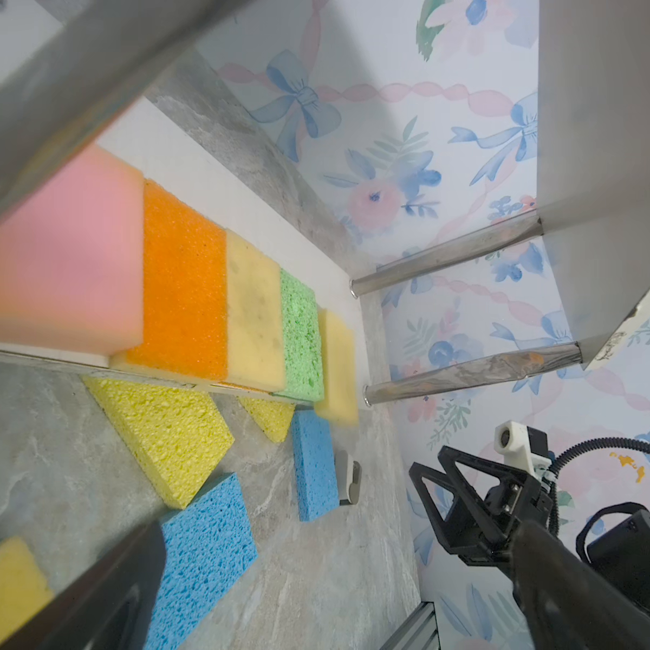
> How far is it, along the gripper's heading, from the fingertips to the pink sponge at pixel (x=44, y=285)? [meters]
Looks like 0.084 meters.
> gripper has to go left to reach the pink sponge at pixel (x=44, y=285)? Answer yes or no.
Yes
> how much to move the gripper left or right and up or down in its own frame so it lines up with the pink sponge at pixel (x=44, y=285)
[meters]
Shift 0.125 meters left and 0.035 meters up.
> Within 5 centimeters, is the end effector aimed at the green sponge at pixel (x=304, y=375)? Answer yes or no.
No
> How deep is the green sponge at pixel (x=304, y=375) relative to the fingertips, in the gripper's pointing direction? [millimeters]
Something like 228 millimeters.
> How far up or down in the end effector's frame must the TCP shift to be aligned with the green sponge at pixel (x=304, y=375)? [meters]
Go 0.103 meters down.
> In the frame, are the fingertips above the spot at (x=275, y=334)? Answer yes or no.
No.
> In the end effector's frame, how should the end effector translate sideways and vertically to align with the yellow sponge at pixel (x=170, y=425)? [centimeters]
It's 13.0 centimeters left and 10.1 centimeters down.
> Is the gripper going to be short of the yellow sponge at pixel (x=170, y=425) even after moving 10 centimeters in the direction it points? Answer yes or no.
Yes
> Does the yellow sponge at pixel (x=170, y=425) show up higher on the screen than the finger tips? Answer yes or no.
Yes.
